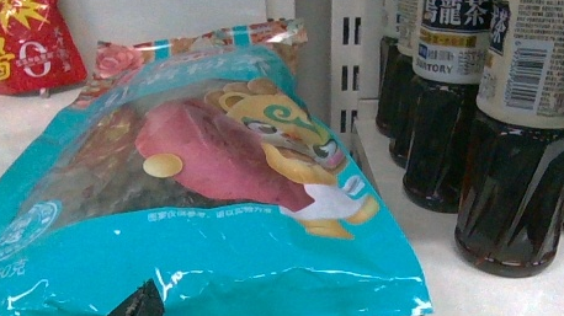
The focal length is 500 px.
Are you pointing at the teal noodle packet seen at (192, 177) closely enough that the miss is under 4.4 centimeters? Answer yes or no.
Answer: no
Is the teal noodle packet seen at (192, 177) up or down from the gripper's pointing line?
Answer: down
